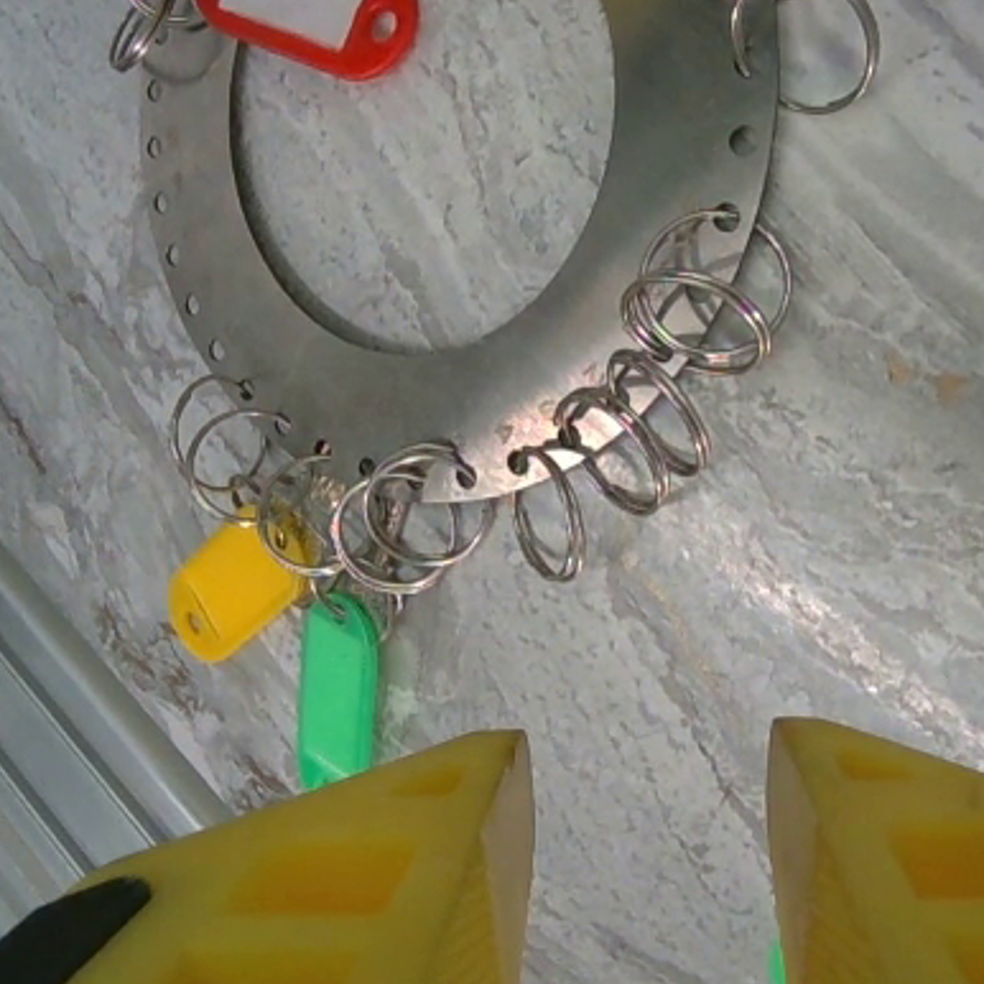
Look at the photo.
> In the camera image, does the yellow key at (233, 595) fail to be on the gripper's left?
no
> Suppose two grippers wait at opposite side edges of the image. Which one, left or right, has the shorter reach to the green key at (337, 687)?
left
